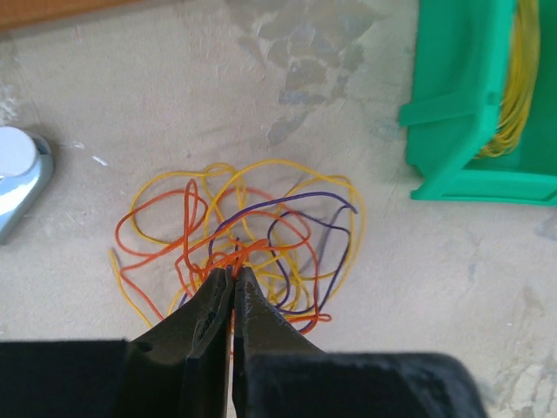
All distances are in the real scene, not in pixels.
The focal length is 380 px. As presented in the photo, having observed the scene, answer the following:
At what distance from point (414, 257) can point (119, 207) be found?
21.4cm

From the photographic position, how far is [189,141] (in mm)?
233

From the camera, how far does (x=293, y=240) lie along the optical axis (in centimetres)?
25.9

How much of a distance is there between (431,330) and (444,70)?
19.2 cm

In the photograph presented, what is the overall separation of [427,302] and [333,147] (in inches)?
5.62

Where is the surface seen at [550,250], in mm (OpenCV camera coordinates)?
(227, 35, 326)

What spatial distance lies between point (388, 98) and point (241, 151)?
4.42 inches

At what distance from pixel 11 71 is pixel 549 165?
0.357 m

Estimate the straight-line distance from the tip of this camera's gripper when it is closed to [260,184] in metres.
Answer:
0.110

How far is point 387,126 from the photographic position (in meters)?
0.271

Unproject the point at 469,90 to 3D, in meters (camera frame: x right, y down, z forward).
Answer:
(0.102, -0.064, 0.207)

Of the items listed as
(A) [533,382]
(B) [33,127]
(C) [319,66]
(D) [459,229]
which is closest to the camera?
(B) [33,127]

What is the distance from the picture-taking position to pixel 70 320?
222mm

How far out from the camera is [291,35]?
9.65 inches

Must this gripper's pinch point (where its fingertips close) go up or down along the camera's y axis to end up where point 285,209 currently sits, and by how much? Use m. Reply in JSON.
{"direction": "up", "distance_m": 0.026}

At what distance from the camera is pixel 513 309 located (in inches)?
12.64

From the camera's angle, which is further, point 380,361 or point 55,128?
point 55,128

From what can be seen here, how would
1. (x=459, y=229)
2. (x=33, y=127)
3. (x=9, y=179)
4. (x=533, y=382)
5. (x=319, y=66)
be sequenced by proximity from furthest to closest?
(x=533, y=382) → (x=459, y=229) → (x=319, y=66) → (x=33, y=127) → (x=9, y=179)

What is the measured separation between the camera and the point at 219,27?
9.12 inches

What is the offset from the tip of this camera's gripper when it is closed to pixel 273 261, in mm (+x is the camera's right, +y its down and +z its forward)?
(14, 10, 108)

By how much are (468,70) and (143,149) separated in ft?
0.631

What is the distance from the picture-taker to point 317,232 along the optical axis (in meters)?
0.263

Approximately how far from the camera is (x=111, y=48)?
215 millimetres

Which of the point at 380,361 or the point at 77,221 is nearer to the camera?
the point at 380,361

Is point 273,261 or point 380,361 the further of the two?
point 273,261

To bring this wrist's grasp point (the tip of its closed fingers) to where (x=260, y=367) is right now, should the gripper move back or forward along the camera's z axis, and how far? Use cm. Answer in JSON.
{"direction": "back", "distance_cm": 11.5}

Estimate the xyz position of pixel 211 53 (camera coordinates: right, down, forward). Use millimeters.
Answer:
(-43, -97, 232)
